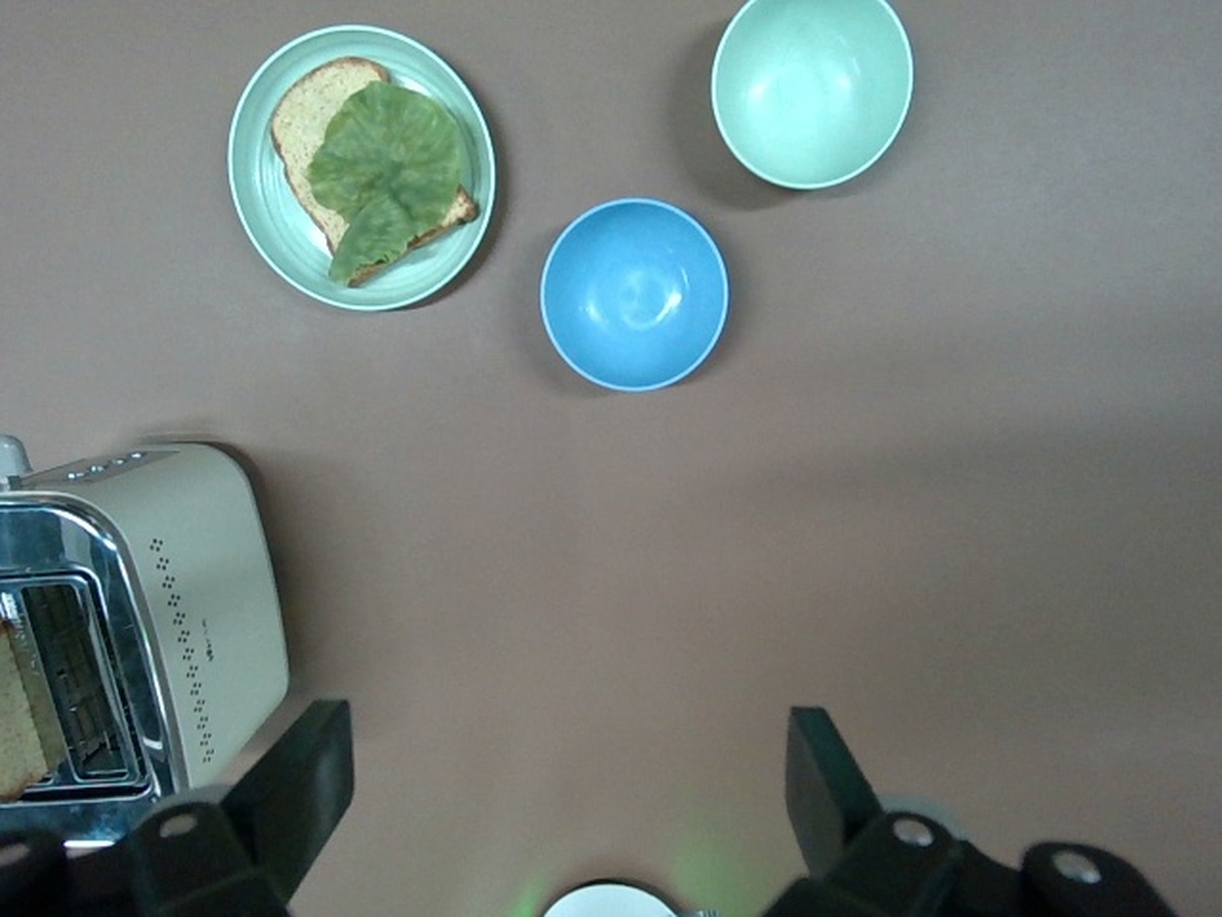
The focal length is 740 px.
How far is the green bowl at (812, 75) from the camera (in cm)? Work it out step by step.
Physical span ~ 13.5 cm
Edges: (713, 94), (909, 94)
Apparent span = 909 - 713 = 196 px
Depth = focal length * physical span / apparent span = 740 * 13.5 / 196 = 51.0 cm
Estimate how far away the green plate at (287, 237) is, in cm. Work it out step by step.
Physical span ~ 20.1 cm
Edges: (261, 67), (462, 268)
Apparent span = sqrt((462 - 261)**2 + (268 - 67)**2) = 284 px
Depth = focal length * physical span / apparent span = 740 * 20.1 / 284 = 52.4 cm
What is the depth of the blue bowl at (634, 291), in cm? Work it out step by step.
Physical span ~ 13.7 cm
Edges: (634, 199), (634, 390)
Apparent span = 390 - 199 = 191 px
Depth = focal length * physical span / apparent span = 740 * 13.7 / 191 = 53.1 cm
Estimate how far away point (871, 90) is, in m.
0.524
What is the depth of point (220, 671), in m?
0.537
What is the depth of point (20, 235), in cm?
58.0
